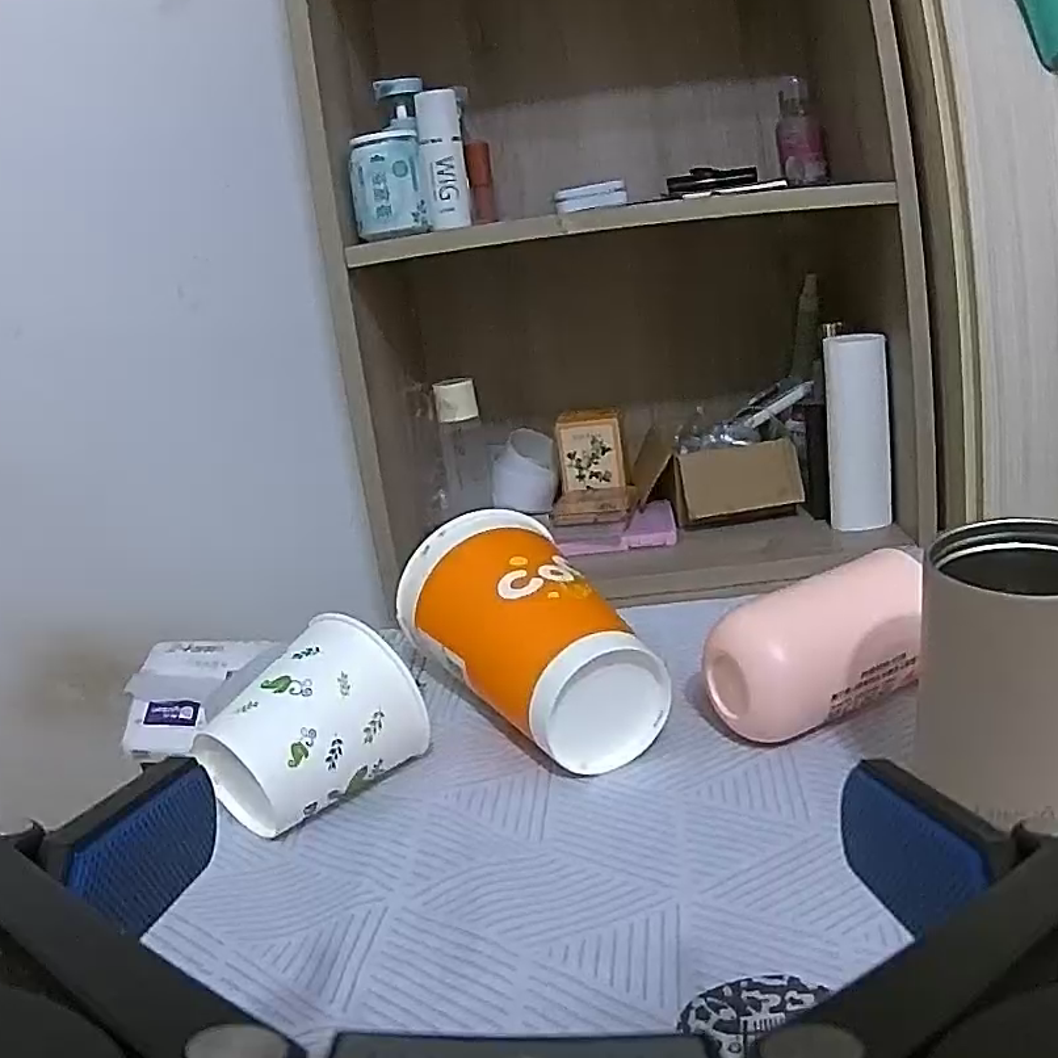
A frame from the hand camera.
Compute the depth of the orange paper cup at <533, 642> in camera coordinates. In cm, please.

39.5 cm

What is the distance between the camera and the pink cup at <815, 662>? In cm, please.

37.7 cm

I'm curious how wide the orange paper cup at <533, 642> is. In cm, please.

6.9 cm

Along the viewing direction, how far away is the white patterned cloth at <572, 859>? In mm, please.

339 mm

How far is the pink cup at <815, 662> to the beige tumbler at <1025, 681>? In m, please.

0.115 m

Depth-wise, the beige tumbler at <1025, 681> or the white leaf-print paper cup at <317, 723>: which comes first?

the beige tumbler

